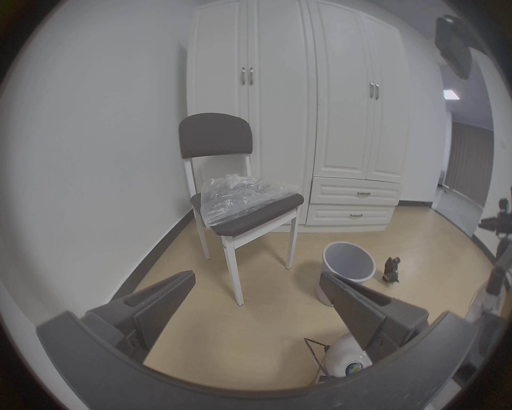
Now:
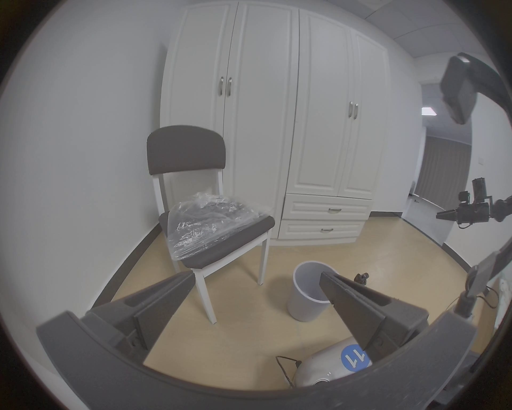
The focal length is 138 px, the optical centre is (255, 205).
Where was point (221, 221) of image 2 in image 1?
[251, 194]
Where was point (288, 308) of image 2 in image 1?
[316, 292]
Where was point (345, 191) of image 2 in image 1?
[373, 174]
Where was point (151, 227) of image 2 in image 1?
[182, 215]
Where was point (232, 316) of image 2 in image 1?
[259, 298]
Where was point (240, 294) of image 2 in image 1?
[268, 277]
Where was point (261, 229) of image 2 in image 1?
[290, 205]
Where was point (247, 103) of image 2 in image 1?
[268, 91]
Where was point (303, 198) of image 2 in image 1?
[331, 181]
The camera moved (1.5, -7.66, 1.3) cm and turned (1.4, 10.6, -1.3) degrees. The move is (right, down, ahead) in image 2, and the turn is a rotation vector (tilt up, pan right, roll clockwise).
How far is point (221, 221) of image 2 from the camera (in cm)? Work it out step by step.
Match in image 1: (251, 194)
Lens distortion: small
Without the rotation = (251, 194) rotated by (-1.4, -10.6, 1.3) degrees = (225, 197)
Parallax in y = 197 - 221 = -24 px
Pixels from centre = 197 - 205 = -8 px
Depth = (focal length · move down - pixels from centre · move ahead) / parallax = (138 · (-7.66) - (-8) · 1.3) / (-24) = (-1057.08 - (-10.4)) / (-24) = -1046.68 / (-24) = 43.6 cm
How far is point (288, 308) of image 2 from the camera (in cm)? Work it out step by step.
Match in image 1: (316, 292)
Lens distortion: too large to triangulate
Depth ≈ 57.5 cm
